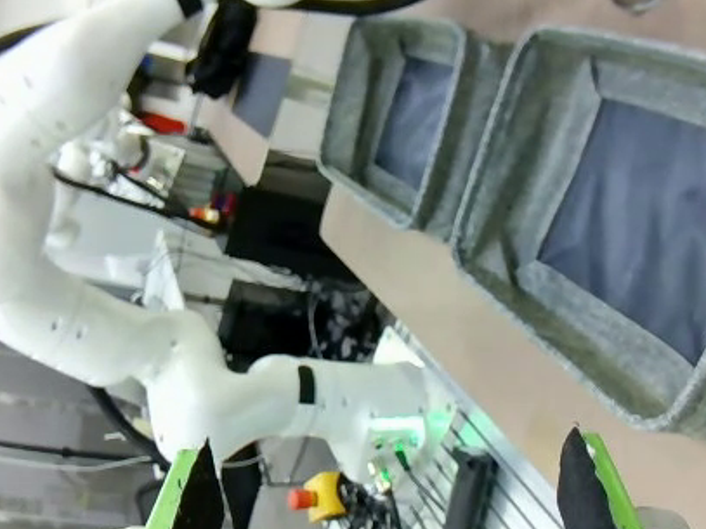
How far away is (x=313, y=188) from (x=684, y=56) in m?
1.71

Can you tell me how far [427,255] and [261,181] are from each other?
1216mm

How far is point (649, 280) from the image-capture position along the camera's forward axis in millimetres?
442

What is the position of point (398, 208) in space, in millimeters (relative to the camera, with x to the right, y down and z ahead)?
(54, -66, 757)

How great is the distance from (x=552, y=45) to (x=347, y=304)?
239.0cm

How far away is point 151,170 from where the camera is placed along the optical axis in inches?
81.66

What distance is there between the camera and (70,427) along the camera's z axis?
3771 mm

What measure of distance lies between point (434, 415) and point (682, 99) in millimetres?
581

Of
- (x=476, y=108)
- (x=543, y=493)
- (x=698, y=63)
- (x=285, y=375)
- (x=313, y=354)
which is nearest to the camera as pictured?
(x=698, y=63)

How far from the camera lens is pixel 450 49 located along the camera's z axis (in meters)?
0.73

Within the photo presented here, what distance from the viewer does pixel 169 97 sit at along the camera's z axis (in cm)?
565.1

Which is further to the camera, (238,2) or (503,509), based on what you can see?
(238,2)

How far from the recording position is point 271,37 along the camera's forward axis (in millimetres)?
1943

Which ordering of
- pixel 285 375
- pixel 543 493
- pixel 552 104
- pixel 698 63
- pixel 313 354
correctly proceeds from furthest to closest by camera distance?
pixel 313 354 → pixel 285 375 → pixel 543 493 → pixel 552 104 → pixel 698 63

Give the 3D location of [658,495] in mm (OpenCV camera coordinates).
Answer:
(219, 162, 398)

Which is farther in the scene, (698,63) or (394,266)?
(394,266)

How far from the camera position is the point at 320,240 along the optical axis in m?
2.06

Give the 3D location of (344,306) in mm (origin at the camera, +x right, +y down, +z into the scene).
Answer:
(-39, 188, 2889)

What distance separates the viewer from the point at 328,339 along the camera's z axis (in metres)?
2.99

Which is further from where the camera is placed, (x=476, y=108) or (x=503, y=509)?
(x=503, y=509)

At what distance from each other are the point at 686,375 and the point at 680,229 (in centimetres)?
10.5

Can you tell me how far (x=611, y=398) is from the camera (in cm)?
36.5

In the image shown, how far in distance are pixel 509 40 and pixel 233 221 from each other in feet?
4.46
